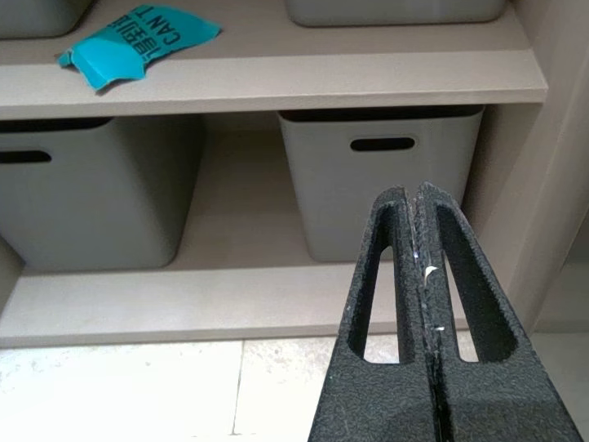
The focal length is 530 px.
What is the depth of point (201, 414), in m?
0.719
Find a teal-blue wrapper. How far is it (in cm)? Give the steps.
Pixel: (155, 30)
Endpoints: (123, 16), (149, 62)
Size in pixels = sqrt((149 - 123)^2 + (62 - 16)^2) = 53 px
Physical size: about 5.3 cm
Depth = focal length * physical size / size in pixels = 530 * 5.3 / 53 = 53.0 cm
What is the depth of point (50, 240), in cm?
75.4
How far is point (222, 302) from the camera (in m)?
0.799
